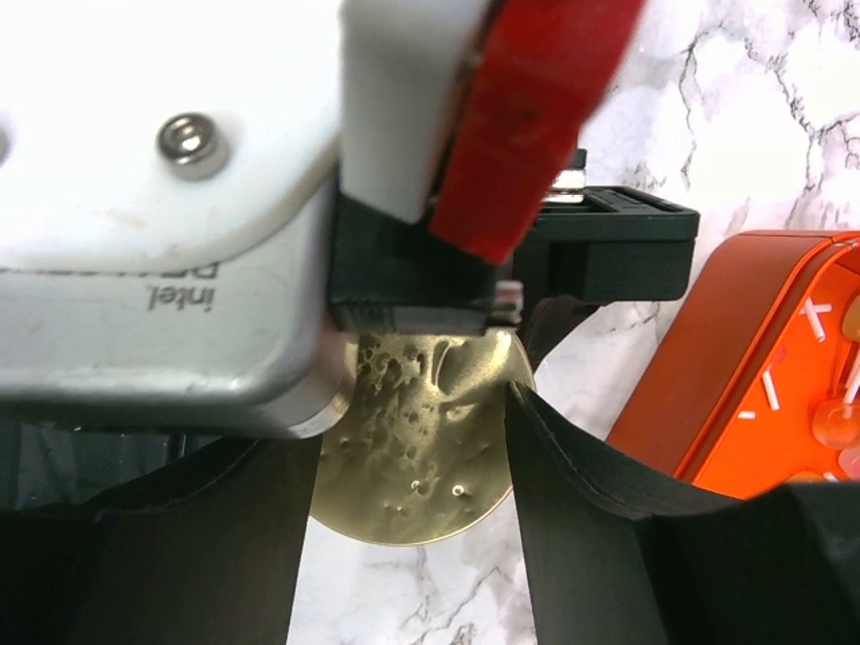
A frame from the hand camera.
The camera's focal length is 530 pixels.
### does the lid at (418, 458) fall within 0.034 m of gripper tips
Yes.

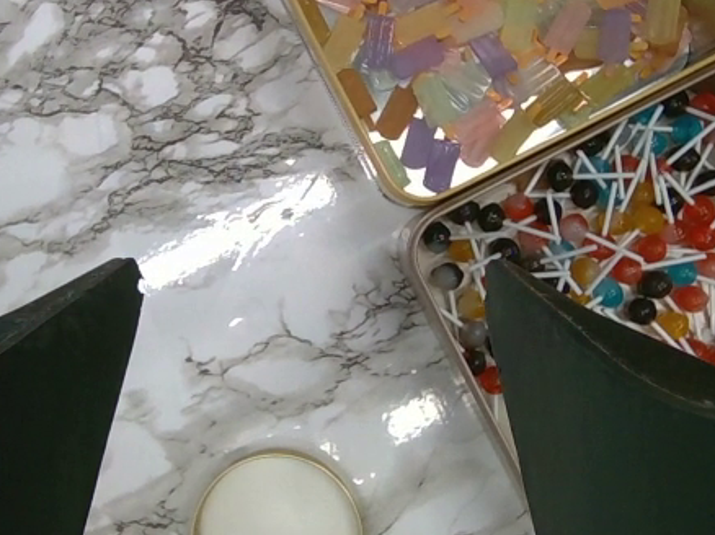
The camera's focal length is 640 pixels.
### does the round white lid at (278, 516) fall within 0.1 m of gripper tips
No.

